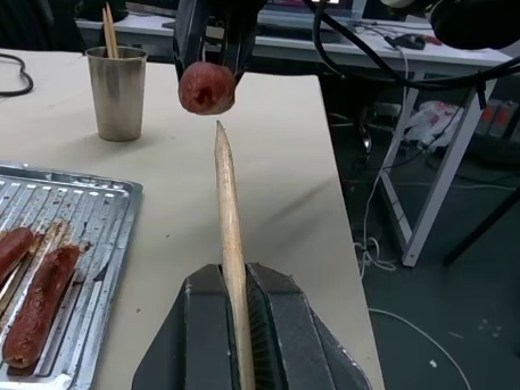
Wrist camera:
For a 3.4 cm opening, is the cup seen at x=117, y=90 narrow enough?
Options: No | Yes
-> No
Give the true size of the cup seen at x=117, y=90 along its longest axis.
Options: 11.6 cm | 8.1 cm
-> 8.1 cm
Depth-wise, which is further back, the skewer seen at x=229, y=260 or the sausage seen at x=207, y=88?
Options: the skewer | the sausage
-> the sausage
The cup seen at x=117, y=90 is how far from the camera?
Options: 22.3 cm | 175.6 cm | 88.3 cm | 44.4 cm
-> 44.4 cm
